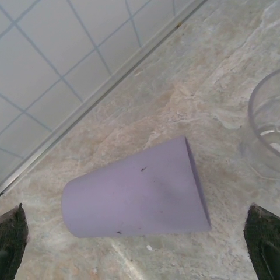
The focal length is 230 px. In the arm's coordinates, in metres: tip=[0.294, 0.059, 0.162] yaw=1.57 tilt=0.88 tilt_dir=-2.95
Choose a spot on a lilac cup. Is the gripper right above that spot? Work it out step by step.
Lilac cup: pixel (137, 195)
Spot straight below the gripper: (161, 224)
Gap right in the image: about -0.017 m
Gap up in the image: about 0.021 m
Image right, in the arm's axes = (cos(yaw), sin(yaw)) = (cos(1.57), sin(1.57)) = (0.001, 1.000)
Image up, in the arm's axes = (-sin(yaw), cos(yaw)) = (-1.000, 0.001)
Move = gap right * image right + gap up * image up = -0.017 * (0.001, 1.000) + 0.021 * (-1.000, 0.001) = (-0.021, -0.017) m
Target = tip + move = (0.294, 0.059) + (-0.021, -0.017) = (0.273, 0.042) m
Distance to move = sqrt((-0.021)^2 + (-0.017)^2) = 0.027 m
Lined up (within 0.02 m)? 0.027 >= 0.02, so no
